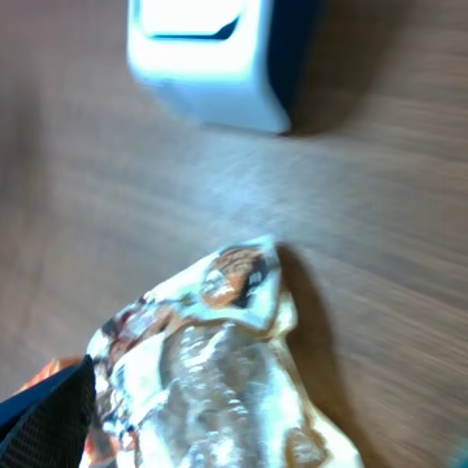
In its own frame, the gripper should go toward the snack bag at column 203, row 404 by 4.2 centimeters to the left and 9.9 centimeters down.
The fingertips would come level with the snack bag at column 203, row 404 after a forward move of 8.7 centimeters.
